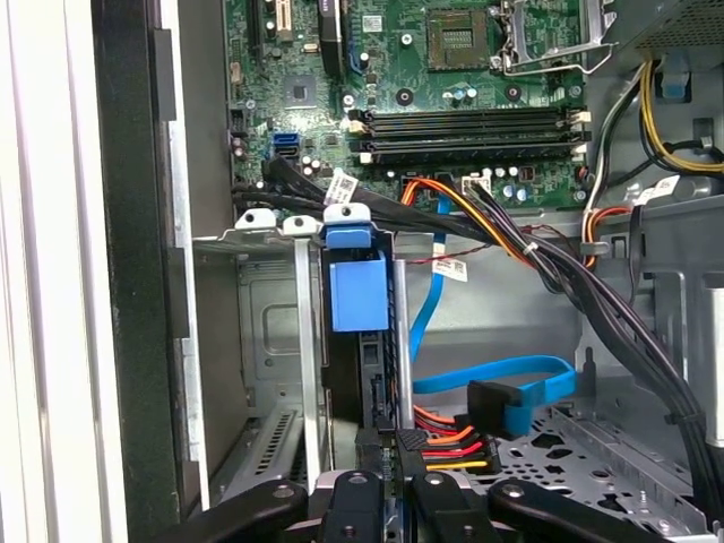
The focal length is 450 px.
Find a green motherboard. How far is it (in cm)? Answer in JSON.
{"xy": [421, 57], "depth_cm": 30.8}
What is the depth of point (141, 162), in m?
0.151
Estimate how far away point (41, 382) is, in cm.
32.7
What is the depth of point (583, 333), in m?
0.271
